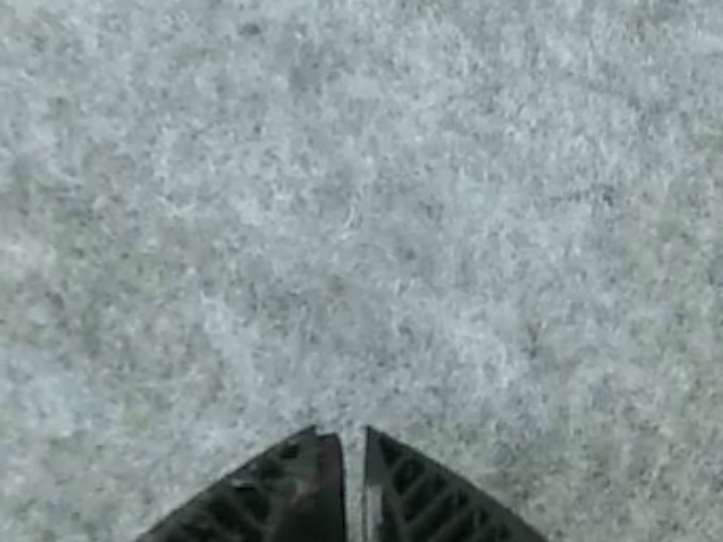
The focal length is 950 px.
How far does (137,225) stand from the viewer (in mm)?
143

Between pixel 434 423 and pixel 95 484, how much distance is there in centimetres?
5.1

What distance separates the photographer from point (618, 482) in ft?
0.495

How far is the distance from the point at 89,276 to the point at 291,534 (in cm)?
5.2

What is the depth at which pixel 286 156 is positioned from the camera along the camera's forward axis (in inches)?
5.85

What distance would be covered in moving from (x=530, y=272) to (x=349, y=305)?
0.030m

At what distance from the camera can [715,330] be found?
0.516 feet

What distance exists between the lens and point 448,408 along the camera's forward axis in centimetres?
14.7

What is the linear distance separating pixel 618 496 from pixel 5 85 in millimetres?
112

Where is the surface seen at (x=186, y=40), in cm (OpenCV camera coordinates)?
(-2.6, -3.5, 14.8)

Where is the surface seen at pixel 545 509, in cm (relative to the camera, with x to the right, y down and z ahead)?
(2.9, 3.8, 14.8)

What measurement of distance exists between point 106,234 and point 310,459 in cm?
4.7

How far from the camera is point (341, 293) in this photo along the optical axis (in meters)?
0.147

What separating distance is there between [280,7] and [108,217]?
4.2 centimetres

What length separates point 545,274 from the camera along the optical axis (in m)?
0.153

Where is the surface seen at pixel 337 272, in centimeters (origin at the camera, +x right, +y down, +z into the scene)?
(-0.4, 0.0, 14.7)

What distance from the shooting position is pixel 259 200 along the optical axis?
147mm

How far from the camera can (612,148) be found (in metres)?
0.158
